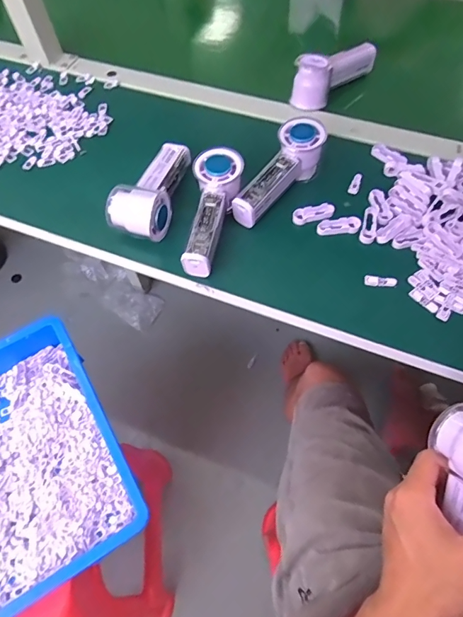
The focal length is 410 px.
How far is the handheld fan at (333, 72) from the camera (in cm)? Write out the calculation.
Edges: (289, 103), (375, 47)
True size: about 15.4 cm
Apparent size = sqrt((375 - 289)^2 + (103 - 47)^2) = 103 px
Distance from the camera = focal length * true size / apparent size = 410 * 15.4 / 103 = 61.3 cm
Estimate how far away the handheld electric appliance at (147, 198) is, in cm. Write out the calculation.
Edges: (164, 143), (133, 235)
True size: about 12.4 cm
Apparent size = sqrt((164 - 133)^2 + (235 - 143)^2) = 97 px
Distance from the camera = focal length * true size / apparent size = 410 * 12.4 / 97 = 52.4 cm
